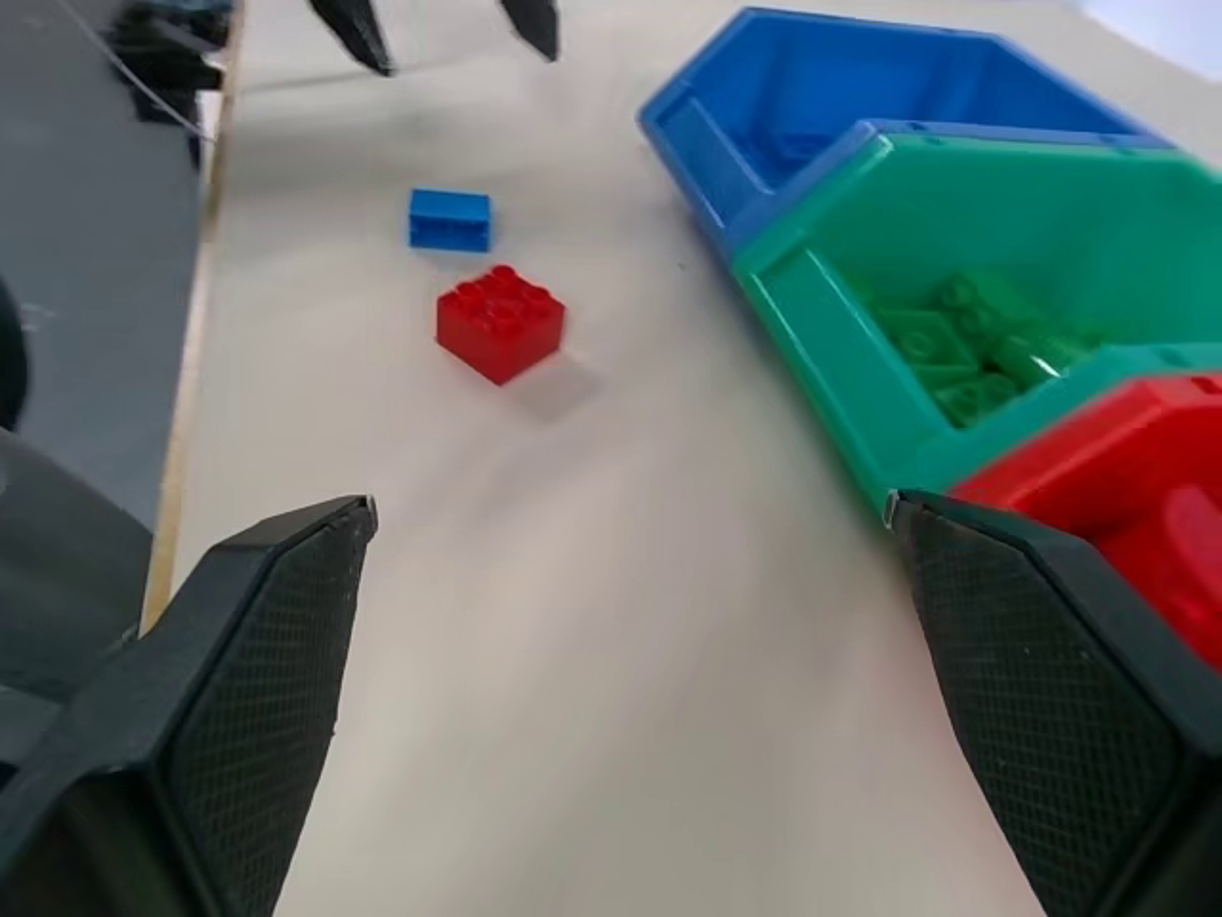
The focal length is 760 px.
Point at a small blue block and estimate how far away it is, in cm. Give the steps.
Pixel: (451, 220)
Endpoints: (410, 217), (492, 224)
Apparent span = sqrt((492 - 410)**2 + (224 - 217)**2) = 82 px
True span ~ 3.2 cm
Depth = focal length * true span / apparent span = 760 * 3.2 / 82 = 29.7 cm
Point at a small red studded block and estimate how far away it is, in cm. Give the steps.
Pixel: (499, 323)
Endpoints: (455, 289), (547, 355)
Apparent span = sqrt((547 - 455)**2 + (355 - 289)**2) = 113 px
True span ~ 3.9 cm
Depth = focal length * true span / apparent span = 760 * 3.9 / 113 = 26.2 cm
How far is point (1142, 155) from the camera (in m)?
0.279
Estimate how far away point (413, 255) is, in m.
0.307
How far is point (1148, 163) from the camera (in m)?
0.280
